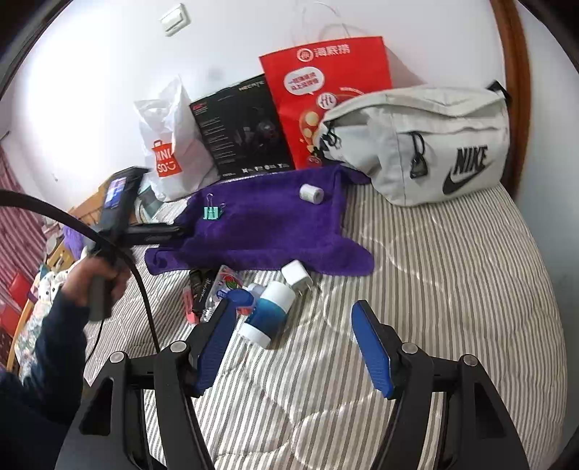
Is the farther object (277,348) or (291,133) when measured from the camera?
(291,133)

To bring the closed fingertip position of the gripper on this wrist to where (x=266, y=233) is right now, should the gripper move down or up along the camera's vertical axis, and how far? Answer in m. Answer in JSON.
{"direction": "up", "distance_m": 0.057}

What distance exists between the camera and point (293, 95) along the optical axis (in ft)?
1.142

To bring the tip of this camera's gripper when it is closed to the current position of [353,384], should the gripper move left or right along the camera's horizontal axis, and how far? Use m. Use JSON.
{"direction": "right", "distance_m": 0.057}

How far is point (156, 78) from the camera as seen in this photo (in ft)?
1.395

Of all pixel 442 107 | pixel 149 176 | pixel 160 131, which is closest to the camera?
pixel 442 107

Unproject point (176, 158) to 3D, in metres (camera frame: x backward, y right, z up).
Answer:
(-0.461, -0.289, 0.215)

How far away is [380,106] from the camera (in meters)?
0.237

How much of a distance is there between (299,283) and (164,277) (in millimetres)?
276

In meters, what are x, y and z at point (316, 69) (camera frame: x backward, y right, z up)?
(-0.298, 0.040, 0.307)

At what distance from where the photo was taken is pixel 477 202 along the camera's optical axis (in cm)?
28.6

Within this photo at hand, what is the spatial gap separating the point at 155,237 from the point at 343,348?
26.5 cm

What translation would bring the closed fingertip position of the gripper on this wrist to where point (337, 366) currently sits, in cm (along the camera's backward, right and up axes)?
(-7.0, 4.2, -8.6)

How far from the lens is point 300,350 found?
22.2 centimetres

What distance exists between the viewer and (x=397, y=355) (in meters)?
0.071

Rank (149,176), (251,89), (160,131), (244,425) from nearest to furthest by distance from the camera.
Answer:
(244,425), (251,89), (160,131), (149,176)

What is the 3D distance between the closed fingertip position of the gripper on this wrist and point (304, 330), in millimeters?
124

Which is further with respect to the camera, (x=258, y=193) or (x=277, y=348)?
(x=258, y=193)

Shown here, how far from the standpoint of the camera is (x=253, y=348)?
0.780 ft

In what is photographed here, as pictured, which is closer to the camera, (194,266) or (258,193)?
(194,266)

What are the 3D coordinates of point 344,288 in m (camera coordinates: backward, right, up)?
(-0.261, 0.061, -0.051)

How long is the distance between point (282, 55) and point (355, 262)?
14.61 inches

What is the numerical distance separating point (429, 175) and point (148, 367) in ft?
1.163

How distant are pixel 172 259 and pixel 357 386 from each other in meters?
0.347

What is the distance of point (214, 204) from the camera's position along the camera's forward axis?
1.564 ft

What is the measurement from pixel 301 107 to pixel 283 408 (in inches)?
18.25

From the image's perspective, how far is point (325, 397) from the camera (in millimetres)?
179
